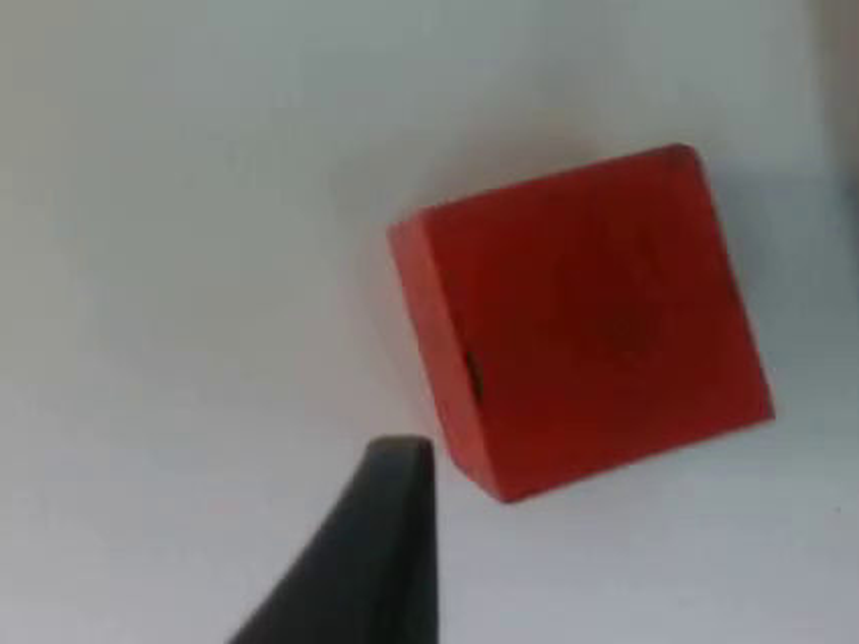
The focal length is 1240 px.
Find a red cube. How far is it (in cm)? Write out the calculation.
Location: (579, 319)
Endpoints: (539, 178), (620, 463)
Size in pixels = sqrt((620 - 539)^2 + (463 - 178)^2) = 296 px
Physical size: about 4.8 cm
Depth = focal length * physical size / size in pixels = 1240 * 4.8 / 296 = 20.1 cm
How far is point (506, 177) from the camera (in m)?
0.25
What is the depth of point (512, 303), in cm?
20.0
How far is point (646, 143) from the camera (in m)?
0.26
